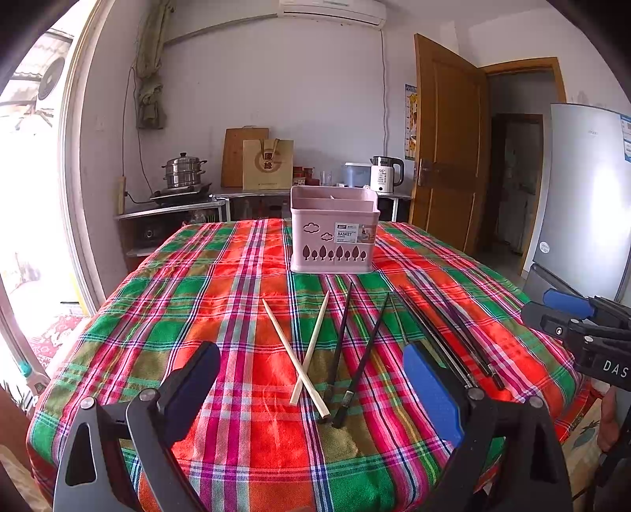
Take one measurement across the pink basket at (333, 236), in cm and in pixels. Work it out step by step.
Actual span ≈ 13.9 cm
Opposite edges: (292, 229), (375, 231)
Apparent span = √((375 − 292)² + (231 − 229)²) = 83 px
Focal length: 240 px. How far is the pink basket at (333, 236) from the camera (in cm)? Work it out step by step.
Distance = focal length × actual span / apparent span = 240 × 13.9 / 83 = 40.2 cm
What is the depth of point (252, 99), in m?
1.375
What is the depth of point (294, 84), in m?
1.366
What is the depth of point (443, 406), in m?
0.068
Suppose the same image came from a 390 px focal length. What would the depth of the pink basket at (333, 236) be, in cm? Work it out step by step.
Distance = focal length × actual span / apparent span = 390 × 13.9 / 83 = 65.3 cm
